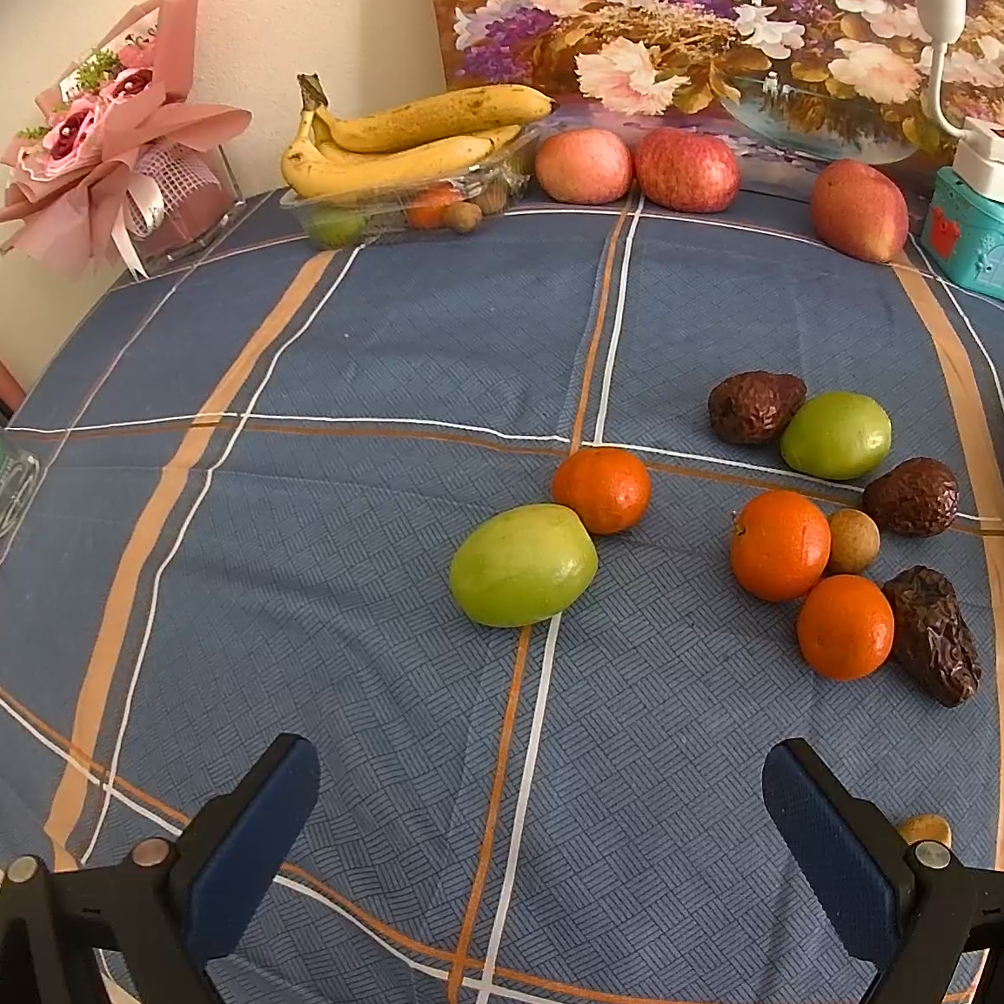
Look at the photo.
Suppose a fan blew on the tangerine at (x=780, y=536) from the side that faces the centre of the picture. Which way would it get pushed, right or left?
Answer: Right
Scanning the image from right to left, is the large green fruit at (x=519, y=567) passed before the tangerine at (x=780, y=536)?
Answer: No
